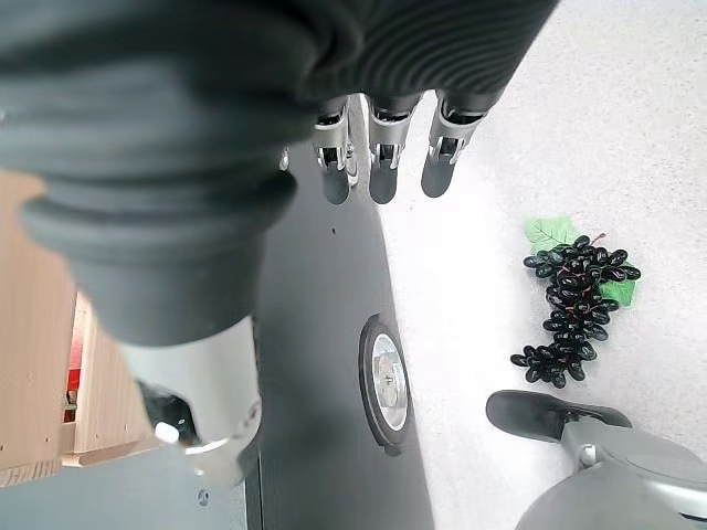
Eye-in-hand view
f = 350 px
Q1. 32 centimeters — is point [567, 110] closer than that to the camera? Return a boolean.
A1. False

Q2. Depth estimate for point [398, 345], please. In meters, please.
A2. 0.67

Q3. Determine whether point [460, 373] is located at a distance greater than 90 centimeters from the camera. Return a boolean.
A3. False

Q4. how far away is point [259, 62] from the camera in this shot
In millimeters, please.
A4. 48

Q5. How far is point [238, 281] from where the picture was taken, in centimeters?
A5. 6

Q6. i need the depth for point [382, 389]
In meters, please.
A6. 0.51

